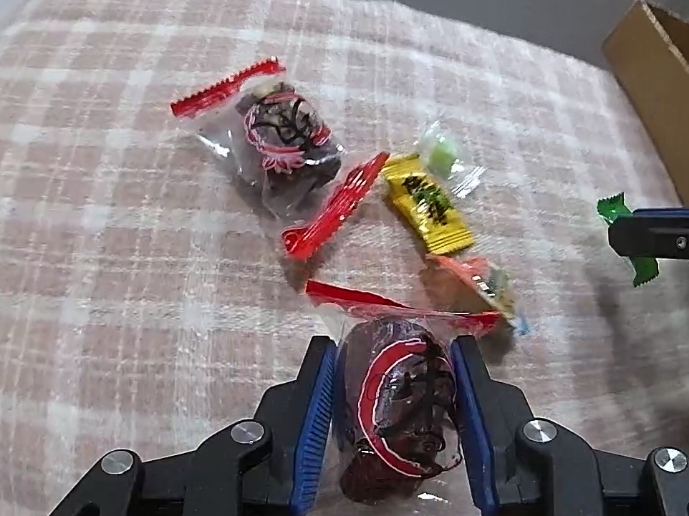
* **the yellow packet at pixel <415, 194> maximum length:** 0.048 meters.
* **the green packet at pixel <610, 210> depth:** 0.185 meters.
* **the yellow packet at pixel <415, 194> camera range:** 0.184 meters.
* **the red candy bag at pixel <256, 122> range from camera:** 0.152 meters.
